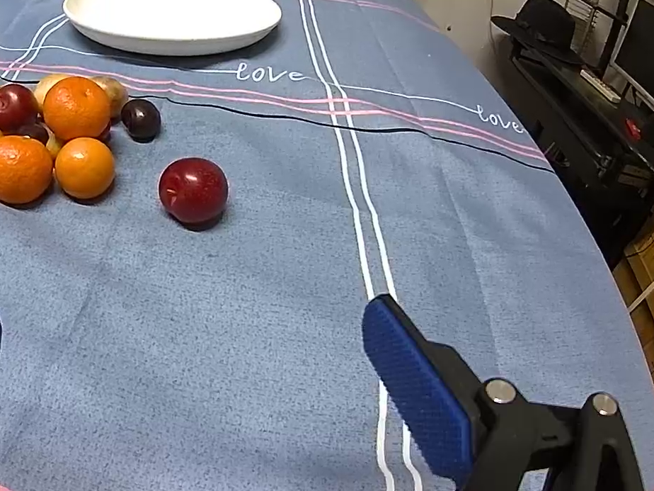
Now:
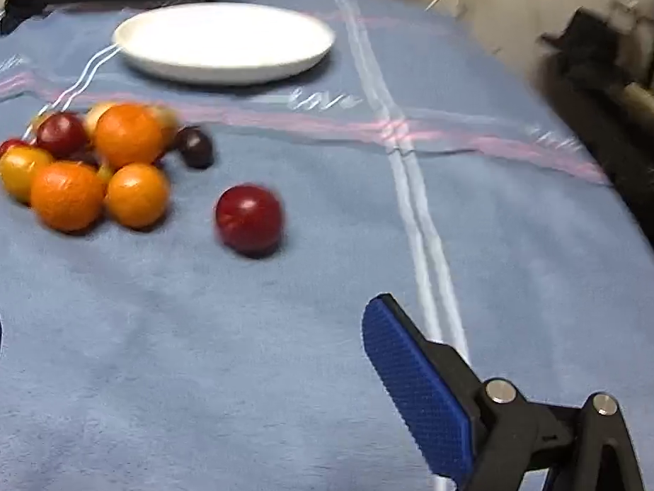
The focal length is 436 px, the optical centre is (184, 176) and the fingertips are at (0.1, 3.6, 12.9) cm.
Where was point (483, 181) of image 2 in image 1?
[426, 159]
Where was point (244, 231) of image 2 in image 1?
[189, 204]
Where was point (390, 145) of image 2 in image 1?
[332, 122]
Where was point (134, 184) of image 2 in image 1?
[83, 157]
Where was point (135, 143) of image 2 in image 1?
[83, 117]
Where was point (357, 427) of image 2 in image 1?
[298, 393]
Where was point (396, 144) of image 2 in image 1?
[338, 121]
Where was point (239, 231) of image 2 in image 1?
[184, 204]
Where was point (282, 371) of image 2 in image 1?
[226, 340]
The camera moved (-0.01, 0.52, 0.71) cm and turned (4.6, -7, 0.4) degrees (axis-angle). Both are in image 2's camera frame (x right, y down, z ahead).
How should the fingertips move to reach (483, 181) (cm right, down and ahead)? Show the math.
In image 1: (426, 159)
Lens distortion: too large to triangulate
Depth by eye: about 26.8 cm
Right of the camera: about 22.2 cm
Down from the camera: about 0.4 cm
Offset = (right, down, depth) - fingertips = (22.2, 0.4, 26.8) - (0.1, 3.6, 12.9) = (22.1, -3.2, 13.9) cm
Would the fingertips close on that exact spot? no
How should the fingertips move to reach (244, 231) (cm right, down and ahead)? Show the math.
In image 1: (189, 204)
Lens distortion: small
Without the rotation = (189, 204) rotated by (-4.6, 7, -0.4) degrees = (243, 240)
Parallax in y = 240 - 231 = 9 px, too small to triangulate
Depth by eye: about 22.7 cm
Right of the camera = (x - centre x) * depth / focal length = (244 - 184) * 22.7 / 436 = 3.1 cm
Down from the camera = (y - centre y) * depth / focal length = (231 - 176) * 22.7 / 436 = 2.9 cm
Offset = (right, down, depth) - fingertips = (3.1, 2.9, 22.7) - (0.1, 3.6, 12.9) = (3.0, -0.7, 9.8) cm
Would the fingertips close on that exact spot? no
